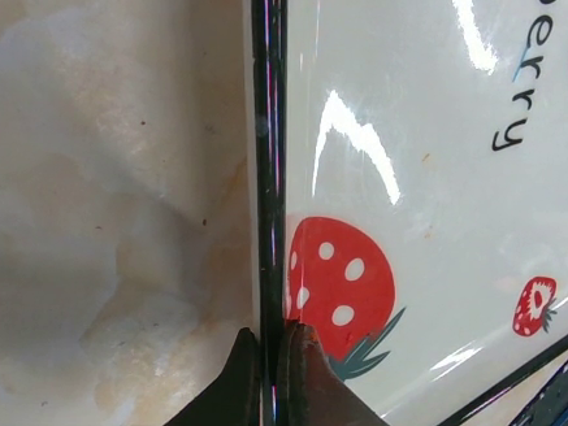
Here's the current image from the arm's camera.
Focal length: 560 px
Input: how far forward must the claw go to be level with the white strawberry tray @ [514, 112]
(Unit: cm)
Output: approximately 6.7cm
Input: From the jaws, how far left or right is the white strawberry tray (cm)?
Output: right 7.2cm
